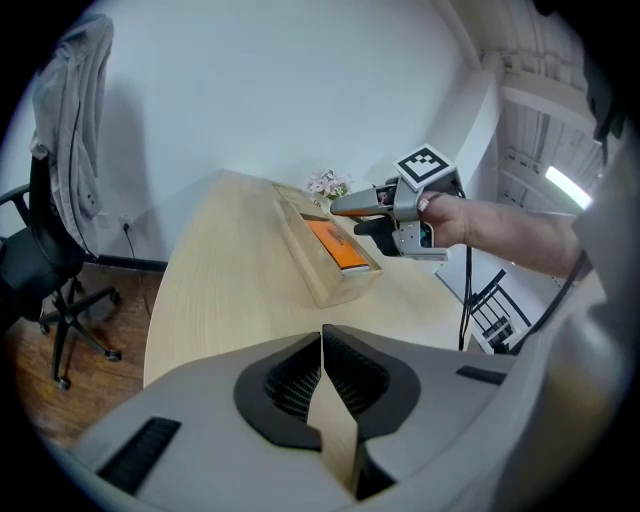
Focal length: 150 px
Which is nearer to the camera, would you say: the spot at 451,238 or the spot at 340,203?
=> the spot at 451,238
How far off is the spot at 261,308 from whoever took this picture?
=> 193 mm
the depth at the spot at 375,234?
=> 251 mm
